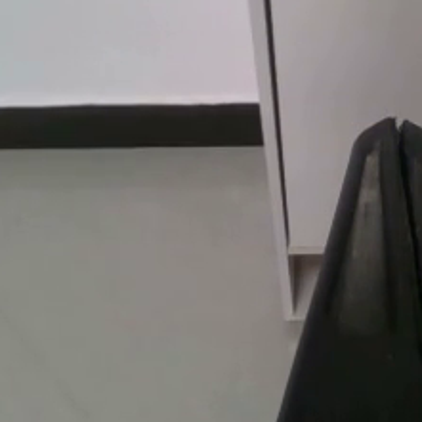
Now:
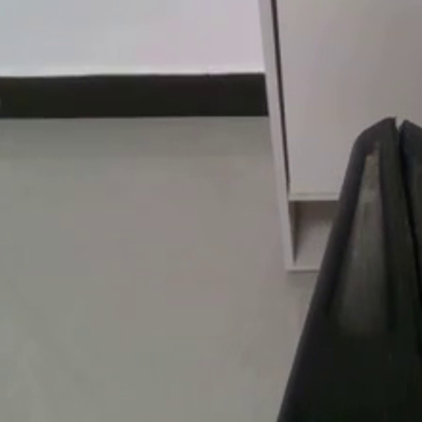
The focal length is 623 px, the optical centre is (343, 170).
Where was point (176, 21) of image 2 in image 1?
[168, 51]
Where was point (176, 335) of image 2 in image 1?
[165, 393]
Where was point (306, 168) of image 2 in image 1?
[305, 226]
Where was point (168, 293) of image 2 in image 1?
[158, 345]
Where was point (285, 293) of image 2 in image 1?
[282, 342]
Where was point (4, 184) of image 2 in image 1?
out of view
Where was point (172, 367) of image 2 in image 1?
out of view
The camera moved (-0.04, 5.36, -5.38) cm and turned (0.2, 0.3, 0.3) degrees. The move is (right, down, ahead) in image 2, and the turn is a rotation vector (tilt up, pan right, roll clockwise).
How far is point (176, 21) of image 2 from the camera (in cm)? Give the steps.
Same point in image 1: (168, 51)
Lens distortion: small
Corrected for the turn = (168, 51) rotated by (-0.2, -0.3, -0.3) degrees = (164, 54)
Disparity in y = 54 - 21 = 33 px
Pixels from centre = 54 - 170 = -116 px
Depth = (focal length * move down - pixels from centre * move ahead) / disparity = (623 * 5.36 - (-116) * (-5.38)) / 33 = (3339.28 - 624.08) / 33 = 2715.2 / 33 = 82.3 cm
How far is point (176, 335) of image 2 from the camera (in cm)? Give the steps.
Same point in image 1: (165, 393)
Lens distortion: small
Corrected for the turn = (165, 393) rotated by (-0.2, -0.3, -0.3) degrees = (162, 397)
Disparity in y = 397 - 335 = 62 px
Pixels from centre = 397 - 170 = 227 px
Depth = (focal length * move down - pixels from centre * move ahead) / disparity = (623 * 5.36 - 227 * (-5.38)) / 62 = (3339.28 - (-1221.26)) / 62 = 4560.54 / 62 = 73.6 cm
